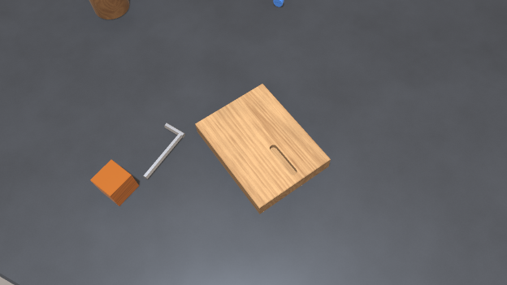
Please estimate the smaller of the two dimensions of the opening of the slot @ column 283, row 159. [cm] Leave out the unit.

0.6

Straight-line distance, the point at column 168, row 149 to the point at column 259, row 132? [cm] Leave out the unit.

7.2

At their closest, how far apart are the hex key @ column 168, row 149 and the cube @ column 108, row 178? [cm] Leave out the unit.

0.7

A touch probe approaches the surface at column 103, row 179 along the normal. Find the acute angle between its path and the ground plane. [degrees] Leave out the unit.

90

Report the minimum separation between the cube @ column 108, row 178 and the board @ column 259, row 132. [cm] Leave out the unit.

6.0

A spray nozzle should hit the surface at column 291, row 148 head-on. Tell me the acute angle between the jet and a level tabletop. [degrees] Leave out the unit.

90

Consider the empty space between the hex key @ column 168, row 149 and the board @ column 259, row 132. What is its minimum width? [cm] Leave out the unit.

0.9

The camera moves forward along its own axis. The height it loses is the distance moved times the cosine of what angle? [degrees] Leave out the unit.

29

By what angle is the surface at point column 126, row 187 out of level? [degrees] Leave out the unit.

90

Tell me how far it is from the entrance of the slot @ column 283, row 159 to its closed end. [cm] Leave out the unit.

0.4

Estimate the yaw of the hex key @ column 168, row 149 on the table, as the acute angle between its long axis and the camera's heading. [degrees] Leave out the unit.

37

